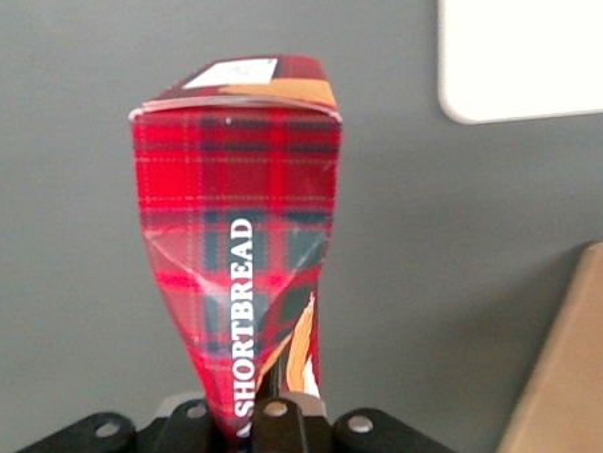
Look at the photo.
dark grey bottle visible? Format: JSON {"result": false}
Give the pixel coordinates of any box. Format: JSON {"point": [237, 258]}
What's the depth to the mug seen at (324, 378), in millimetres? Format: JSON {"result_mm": null}
